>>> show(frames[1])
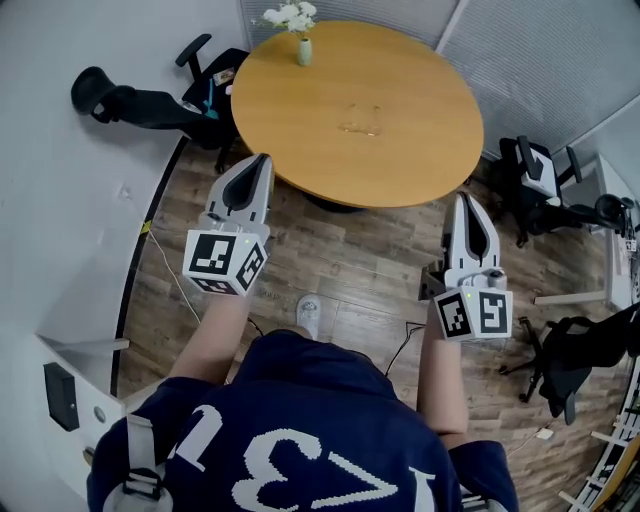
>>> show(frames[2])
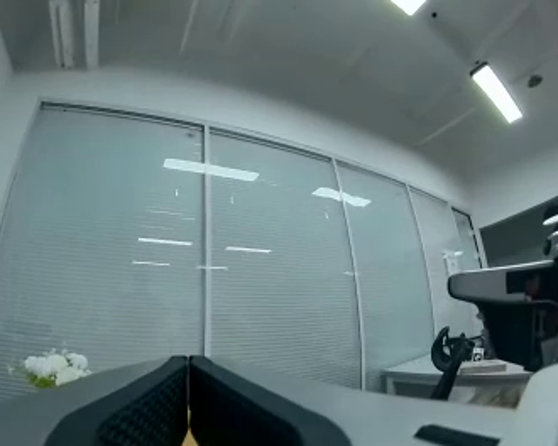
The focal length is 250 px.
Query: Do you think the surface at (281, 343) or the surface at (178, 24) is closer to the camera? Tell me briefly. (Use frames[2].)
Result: The surface at (281, 343), it seems.
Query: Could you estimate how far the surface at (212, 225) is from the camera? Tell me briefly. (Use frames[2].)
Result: About 4.6 feet.
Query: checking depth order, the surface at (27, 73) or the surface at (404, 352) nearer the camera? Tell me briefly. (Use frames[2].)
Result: Pretty sure it's the surface at (27, 73).
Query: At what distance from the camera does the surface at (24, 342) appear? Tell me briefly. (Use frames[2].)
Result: Close to 2.2 feet.
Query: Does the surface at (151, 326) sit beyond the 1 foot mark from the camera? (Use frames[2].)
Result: yes
